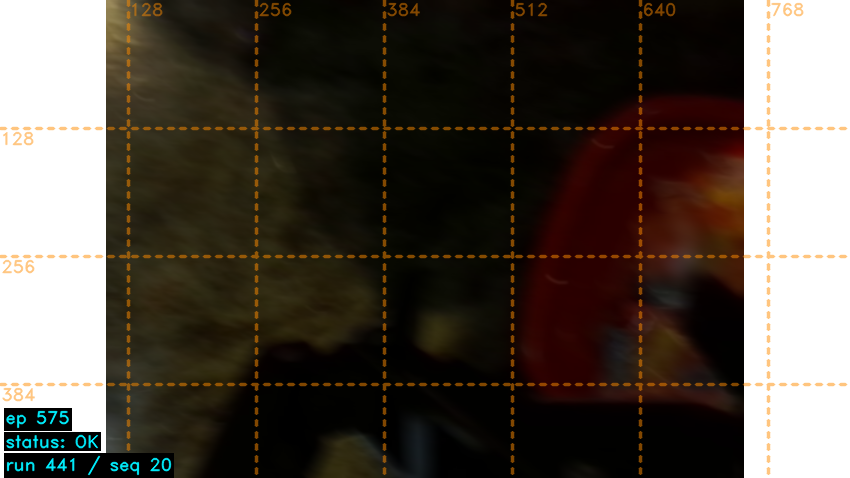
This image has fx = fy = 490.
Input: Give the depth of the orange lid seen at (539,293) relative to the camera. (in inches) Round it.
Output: 8 in.
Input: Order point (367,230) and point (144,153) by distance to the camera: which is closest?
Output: Point (144,153).
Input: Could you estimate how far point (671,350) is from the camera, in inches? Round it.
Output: 8 in.
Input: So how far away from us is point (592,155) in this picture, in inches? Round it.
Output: 7 in.
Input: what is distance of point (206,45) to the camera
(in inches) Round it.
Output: 6 in.
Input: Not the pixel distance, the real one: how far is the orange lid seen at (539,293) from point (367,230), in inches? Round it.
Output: 3 in.
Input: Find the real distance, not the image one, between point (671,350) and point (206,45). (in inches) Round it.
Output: 9 in.
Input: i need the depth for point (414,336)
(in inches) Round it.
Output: 5 in.
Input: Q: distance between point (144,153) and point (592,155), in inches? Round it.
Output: 6 in.
